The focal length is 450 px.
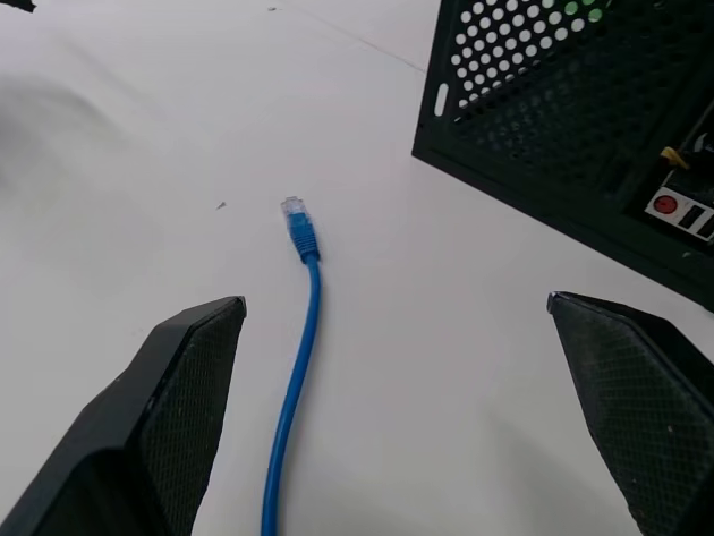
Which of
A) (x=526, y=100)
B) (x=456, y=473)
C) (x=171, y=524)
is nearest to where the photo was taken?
(x=171, y=524)

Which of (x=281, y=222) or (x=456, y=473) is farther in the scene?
(x=281, y=222)

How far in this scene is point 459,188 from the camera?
0.272 meters

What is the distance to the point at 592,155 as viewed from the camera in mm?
222

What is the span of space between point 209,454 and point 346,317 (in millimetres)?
115

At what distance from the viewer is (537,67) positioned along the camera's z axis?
217 mm

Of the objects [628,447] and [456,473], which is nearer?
[628,447]

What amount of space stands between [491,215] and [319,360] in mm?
140

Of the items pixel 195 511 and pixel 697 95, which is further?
pixel 697 95

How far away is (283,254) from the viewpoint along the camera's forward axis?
21.5 centimetres

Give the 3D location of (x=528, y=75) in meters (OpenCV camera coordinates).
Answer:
(0.085, -0.096, 0.221)

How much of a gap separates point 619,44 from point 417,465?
191 mm

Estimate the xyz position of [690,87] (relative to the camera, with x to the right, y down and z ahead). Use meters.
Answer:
(0.137, -0.074, 0.183)

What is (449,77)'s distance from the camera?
24.7 cm

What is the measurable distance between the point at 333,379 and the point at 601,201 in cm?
16.7

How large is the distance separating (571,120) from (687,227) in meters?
0.074

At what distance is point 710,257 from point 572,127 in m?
0.090

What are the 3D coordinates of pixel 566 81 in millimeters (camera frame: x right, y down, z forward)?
(100, -90, 213)

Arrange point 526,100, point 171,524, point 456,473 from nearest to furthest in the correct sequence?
point 171,524, point 456,473, point 526,100

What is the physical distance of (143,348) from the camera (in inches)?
2.85

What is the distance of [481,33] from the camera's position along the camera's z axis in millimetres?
224

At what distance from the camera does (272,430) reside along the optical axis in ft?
0.511

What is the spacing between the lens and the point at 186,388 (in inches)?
2.73
